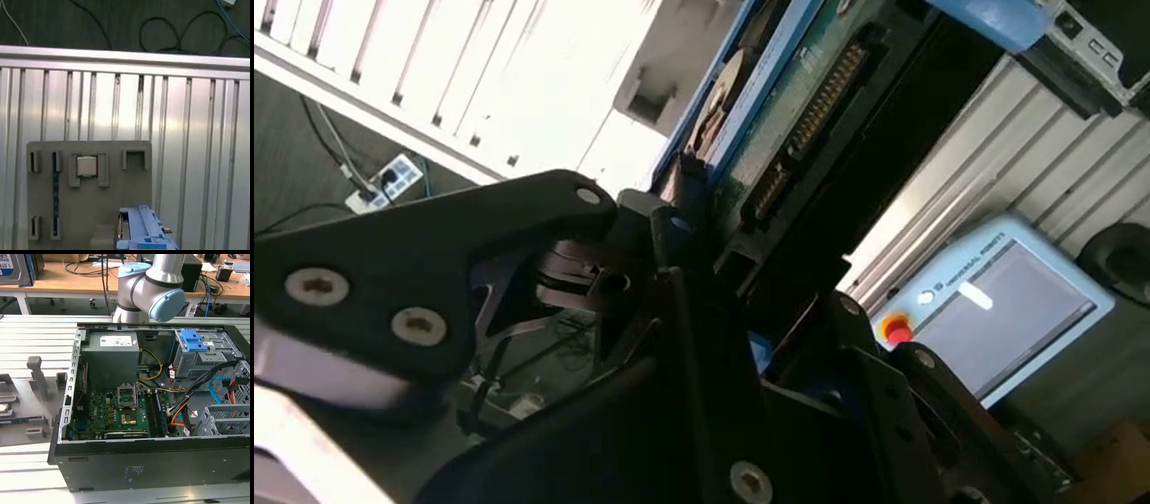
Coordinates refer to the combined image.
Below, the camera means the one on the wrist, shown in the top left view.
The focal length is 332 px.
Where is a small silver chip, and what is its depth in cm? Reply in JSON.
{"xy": [86, 166], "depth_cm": 54.1}
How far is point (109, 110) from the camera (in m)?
0.56
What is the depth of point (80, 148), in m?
0.54
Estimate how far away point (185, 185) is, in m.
0.56
